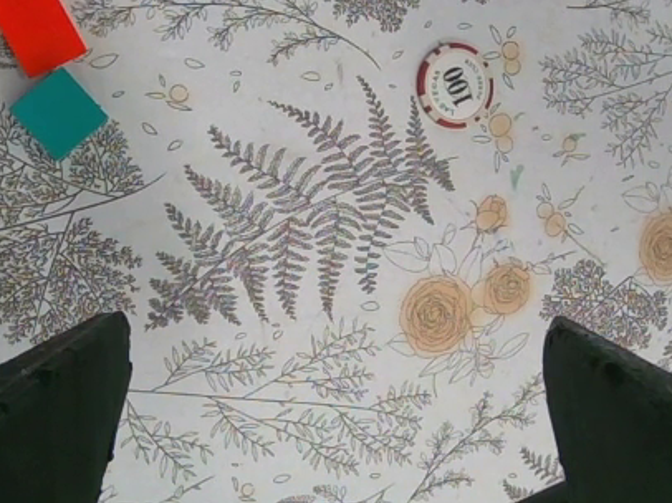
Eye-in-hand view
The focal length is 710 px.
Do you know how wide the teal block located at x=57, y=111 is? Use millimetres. About 25 mm
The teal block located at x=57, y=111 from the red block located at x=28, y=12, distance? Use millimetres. About 38 mm
